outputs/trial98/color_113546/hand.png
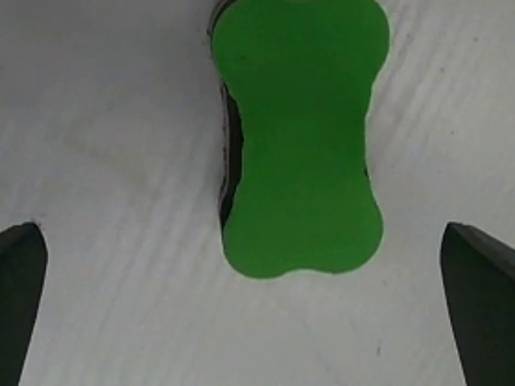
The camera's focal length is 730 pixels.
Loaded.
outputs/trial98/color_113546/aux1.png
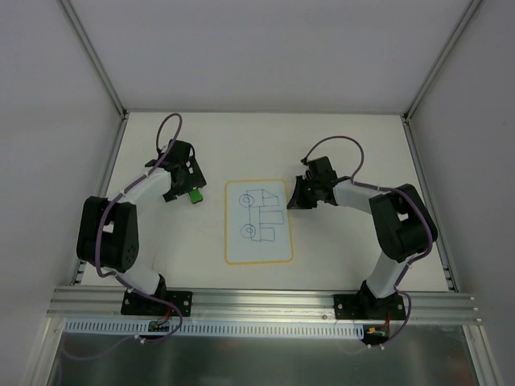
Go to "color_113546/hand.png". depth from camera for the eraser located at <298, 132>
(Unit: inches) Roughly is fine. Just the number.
7
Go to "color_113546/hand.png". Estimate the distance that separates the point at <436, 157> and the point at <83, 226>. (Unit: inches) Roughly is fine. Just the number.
4
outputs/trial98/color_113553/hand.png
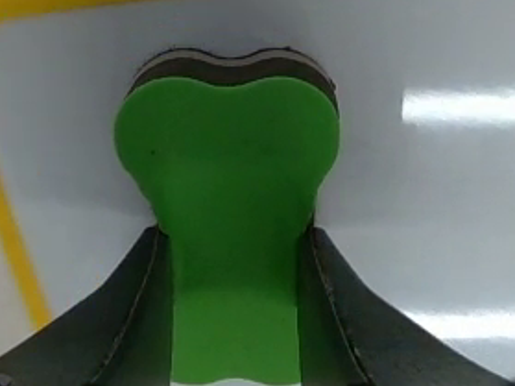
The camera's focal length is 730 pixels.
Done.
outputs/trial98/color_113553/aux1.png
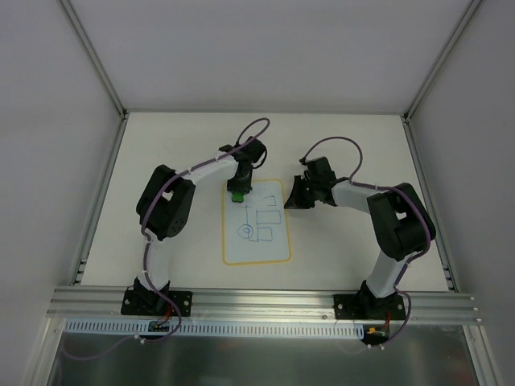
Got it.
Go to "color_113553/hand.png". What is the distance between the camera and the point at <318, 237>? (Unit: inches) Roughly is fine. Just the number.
5
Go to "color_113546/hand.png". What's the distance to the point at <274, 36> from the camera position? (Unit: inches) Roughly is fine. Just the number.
6
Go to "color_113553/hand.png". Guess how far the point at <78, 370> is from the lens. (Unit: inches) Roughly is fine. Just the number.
3
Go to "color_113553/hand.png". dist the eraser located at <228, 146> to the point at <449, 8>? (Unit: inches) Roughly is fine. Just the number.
2
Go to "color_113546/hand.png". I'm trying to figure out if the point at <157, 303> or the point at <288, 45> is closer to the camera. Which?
point at <288, 45>
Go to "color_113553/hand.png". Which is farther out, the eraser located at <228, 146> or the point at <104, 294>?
eraser located at <228, 146>
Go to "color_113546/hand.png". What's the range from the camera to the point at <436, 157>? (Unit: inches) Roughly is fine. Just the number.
8
